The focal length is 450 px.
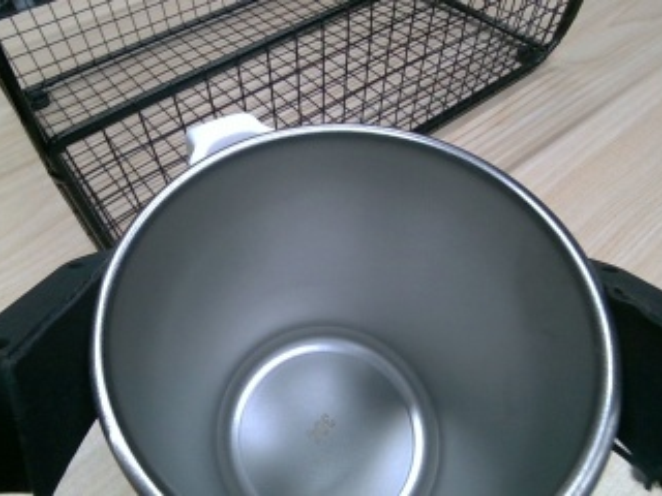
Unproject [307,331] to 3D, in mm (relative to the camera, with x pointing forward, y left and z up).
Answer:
(115, 6, -21)

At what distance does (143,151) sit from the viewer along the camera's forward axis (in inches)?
10.54

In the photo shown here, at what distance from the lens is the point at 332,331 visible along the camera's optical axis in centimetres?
11.6

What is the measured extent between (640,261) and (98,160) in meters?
0.300

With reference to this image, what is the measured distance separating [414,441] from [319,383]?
2.6 centimetres

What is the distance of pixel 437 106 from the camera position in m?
0.296

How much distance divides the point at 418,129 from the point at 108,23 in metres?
0.274

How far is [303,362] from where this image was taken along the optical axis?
0.115 meters

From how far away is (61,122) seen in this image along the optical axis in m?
0.280

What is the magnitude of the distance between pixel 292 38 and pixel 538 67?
0.781ft

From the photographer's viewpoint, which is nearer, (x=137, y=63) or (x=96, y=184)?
(x=96, y=184)

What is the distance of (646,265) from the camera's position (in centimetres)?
23.2

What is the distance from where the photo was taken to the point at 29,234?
0.231 metres

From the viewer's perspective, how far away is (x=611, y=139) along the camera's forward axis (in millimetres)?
287

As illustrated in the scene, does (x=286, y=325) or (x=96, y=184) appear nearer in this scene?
(x=286, y=325)

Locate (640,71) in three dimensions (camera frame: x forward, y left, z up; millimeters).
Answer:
(330, -216, 124)

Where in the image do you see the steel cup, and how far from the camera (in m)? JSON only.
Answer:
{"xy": [354, 331], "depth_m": 0.115}
